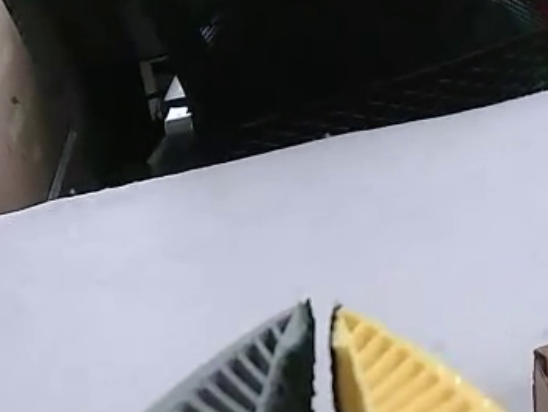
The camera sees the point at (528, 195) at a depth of 35.6 cm.
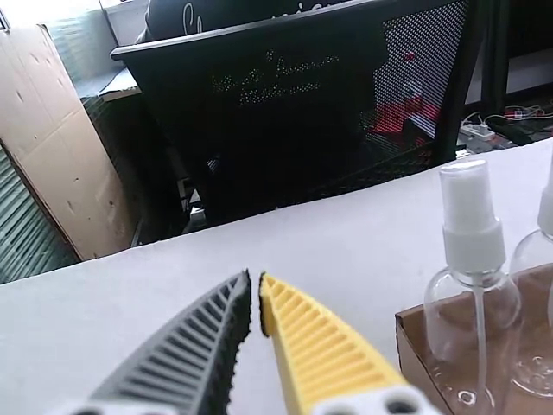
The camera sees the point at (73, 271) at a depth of 41.3 cm.
